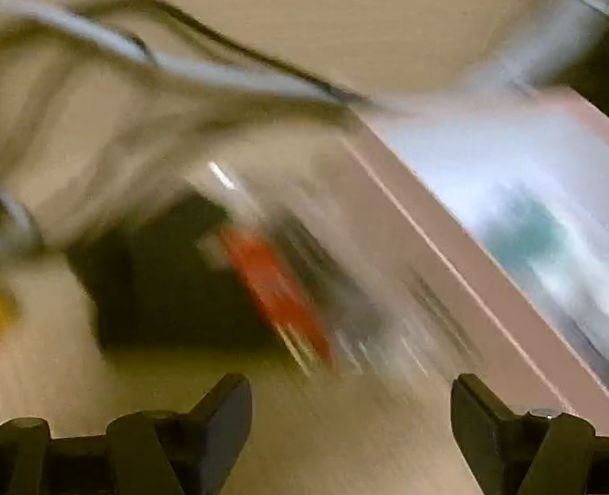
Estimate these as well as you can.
Is the point at 287,398 out past 0.35 metres from the camera? Return JSON.

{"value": false}

The point at 316,107 further away than the point at 276,283? Return JSON.

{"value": true}

Next: the point at 544,290 or the point at 295,122, which is closer to the camera? Return JSON.

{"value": "point at 544,290"}

